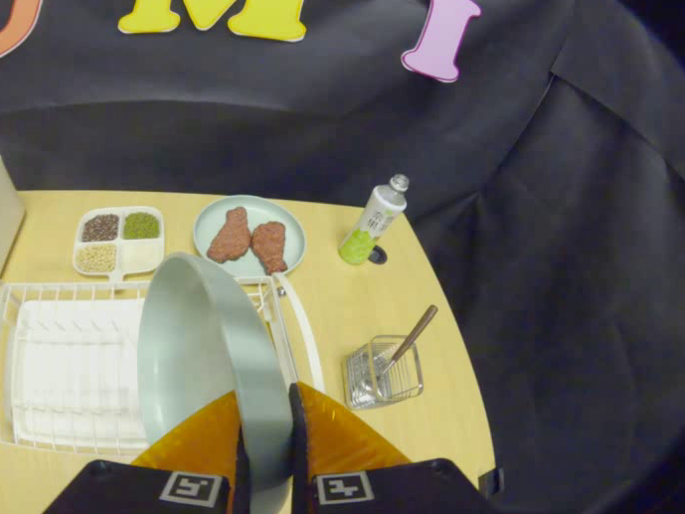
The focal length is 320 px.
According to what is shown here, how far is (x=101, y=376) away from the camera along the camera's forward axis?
0.964ft

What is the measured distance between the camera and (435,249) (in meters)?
1.17

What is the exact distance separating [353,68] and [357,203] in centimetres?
44.2

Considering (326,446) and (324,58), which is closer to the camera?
(326,446)

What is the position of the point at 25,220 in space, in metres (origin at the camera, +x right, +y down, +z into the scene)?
(-0.612, -0.092, 0.391)

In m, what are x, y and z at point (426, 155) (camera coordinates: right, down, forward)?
(0.240, -0.313, 0.818)

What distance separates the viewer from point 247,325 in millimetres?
114

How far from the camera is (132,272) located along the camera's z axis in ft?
1.38

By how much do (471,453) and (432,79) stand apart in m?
0.87

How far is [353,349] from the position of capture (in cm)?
48.6

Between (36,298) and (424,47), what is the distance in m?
0.92

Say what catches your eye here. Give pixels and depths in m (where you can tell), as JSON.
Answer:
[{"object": "spoon", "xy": [413, 334], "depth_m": 0.403}, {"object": "small wire basket", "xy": [384, 374]}, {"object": "divided dish", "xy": [119, 242], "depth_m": 0.447}, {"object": "plate", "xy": [210, 364]}, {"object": "rack", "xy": [66, 374], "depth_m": 0.268}, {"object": "bottle", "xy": [374, 220], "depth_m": 0.545}]

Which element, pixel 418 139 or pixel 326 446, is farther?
pixel 418 139

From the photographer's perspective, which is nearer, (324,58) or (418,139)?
(324,58)

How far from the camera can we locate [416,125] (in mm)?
729

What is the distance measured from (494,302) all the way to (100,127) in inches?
46.72

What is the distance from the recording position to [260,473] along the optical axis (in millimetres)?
79

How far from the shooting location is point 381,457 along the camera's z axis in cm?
7.8
